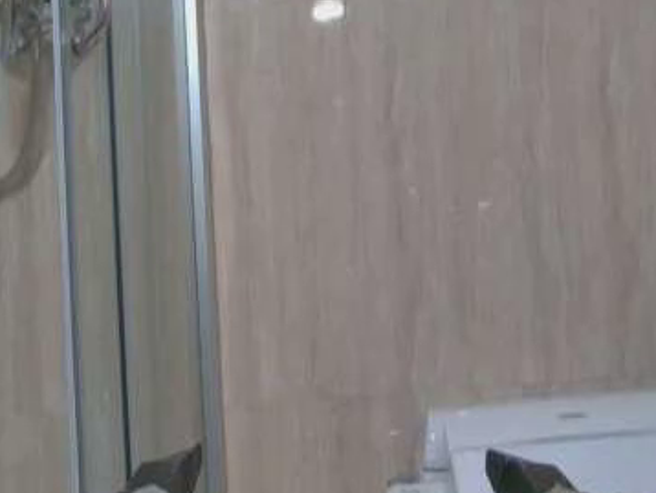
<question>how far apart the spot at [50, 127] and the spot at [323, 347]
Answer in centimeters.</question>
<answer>57 centimeters</answer>
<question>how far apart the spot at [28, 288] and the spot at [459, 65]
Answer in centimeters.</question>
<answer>83 centimeters</answer>
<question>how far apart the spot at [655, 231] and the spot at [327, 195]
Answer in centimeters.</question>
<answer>58 centimeters</answer>
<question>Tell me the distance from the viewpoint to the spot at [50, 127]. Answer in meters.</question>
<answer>1.05 meters</answer>
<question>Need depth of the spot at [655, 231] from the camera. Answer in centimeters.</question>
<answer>105 centimeters</answer>
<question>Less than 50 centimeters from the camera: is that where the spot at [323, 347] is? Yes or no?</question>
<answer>no</answer>
